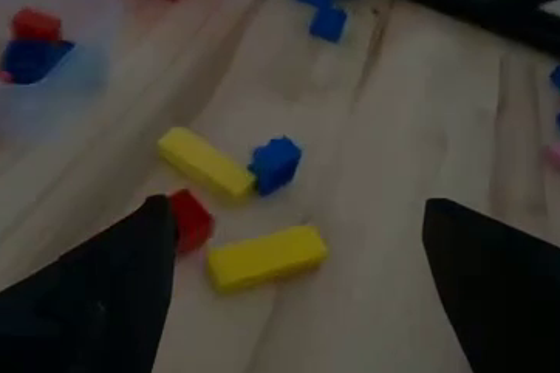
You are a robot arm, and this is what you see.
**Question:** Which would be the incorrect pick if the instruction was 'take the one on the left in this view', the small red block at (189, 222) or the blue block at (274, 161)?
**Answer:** the blue block

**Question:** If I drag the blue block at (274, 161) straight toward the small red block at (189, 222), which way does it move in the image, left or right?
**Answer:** left

